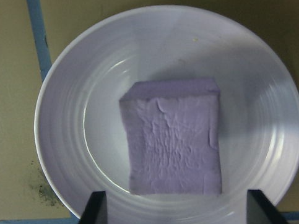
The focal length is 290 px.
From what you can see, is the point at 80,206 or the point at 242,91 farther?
the point at 80,206

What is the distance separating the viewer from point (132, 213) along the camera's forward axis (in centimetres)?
26.2

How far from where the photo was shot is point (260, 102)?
218 millimetres

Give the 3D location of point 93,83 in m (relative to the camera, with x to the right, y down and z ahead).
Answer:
(-0.044, -0.022, 0.224)

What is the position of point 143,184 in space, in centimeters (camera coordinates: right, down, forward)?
(-0.4, 4.6, 18.7)

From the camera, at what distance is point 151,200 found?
0.860 ft

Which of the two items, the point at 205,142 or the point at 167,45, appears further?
the point at 167,45

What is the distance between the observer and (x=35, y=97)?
9.42 inches

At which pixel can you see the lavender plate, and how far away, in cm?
(77, 104), 22.9 cm

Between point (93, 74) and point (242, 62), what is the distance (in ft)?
0.367

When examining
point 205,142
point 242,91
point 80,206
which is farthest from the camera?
point 80,206

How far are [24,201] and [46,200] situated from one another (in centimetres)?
2.2

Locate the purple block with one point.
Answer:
(172,135)

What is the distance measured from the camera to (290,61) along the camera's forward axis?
8.37 inches

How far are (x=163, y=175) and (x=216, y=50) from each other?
9.7 cm

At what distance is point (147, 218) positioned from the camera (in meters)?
0.262

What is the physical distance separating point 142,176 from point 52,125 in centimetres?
8.8

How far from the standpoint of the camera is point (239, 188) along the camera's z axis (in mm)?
245

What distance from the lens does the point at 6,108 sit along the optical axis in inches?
9.63
